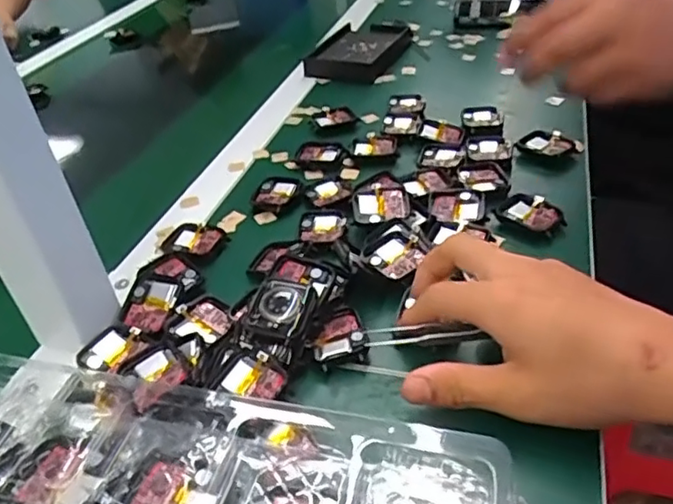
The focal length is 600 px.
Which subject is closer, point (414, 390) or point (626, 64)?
point (414, 390)

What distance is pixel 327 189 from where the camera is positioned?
511 millimetres

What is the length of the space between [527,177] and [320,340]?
0.873 ft

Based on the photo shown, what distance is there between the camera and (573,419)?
28.8 centimetres

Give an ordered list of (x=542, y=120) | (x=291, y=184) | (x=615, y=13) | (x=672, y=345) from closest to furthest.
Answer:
(x=672, y=345), (x=615, y=13), (x=291, y=184), (x=542, y=120)

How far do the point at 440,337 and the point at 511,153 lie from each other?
0.257m

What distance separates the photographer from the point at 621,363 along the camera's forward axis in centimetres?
27.6

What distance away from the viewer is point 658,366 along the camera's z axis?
10.64 inches

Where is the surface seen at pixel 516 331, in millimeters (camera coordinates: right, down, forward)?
(88, 39, 295)

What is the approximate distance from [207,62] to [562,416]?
171.0 cm

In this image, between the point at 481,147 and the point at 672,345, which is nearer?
the point at 672,345

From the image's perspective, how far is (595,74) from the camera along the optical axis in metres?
0.446

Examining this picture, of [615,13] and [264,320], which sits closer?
[264,320]

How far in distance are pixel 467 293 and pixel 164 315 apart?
0.653 feet

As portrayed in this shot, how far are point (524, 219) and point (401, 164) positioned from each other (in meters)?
0.137

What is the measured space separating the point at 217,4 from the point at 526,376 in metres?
1.400

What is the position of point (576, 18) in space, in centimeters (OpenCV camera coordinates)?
(17.7, -17.3, 44.7)

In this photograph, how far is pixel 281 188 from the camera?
520 millimetres

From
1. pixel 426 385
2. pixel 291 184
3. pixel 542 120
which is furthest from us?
pixel 542 120

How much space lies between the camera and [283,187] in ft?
1.705

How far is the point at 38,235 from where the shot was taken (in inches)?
12.99

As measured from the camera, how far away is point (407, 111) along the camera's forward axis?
2.010 ft

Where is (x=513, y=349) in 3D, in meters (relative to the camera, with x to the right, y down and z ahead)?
(0.087, 0.048, 0.296)
